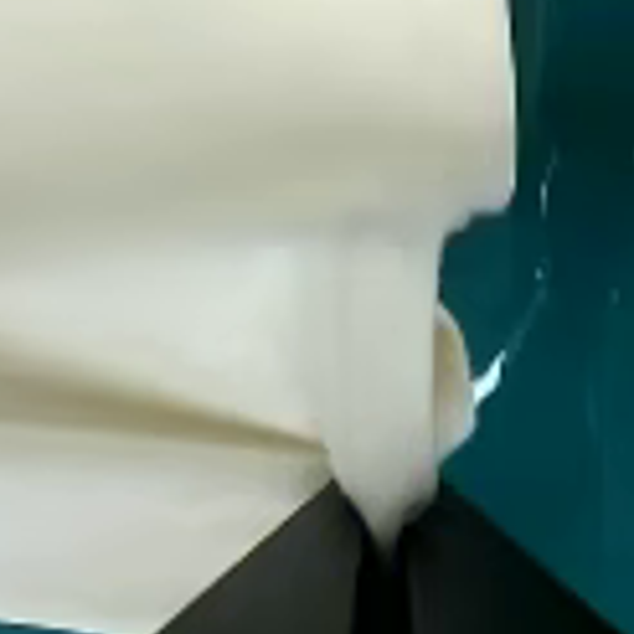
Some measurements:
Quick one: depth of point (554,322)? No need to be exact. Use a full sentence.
Relative to the camera, point (554,322) sits at a depth of 25 cm.

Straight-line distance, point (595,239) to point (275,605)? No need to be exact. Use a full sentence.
The real-world distance between point (595,239) and point (275,605) is approximately 15 cm.

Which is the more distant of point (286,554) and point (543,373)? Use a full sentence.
Looking at point (286,554) and point (543,373), the one further back is point (543,373).

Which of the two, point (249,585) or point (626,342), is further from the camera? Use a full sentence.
In terms of distance to the camera, between point (249,585) and point (626,342) the larger belongs to point (626,342).

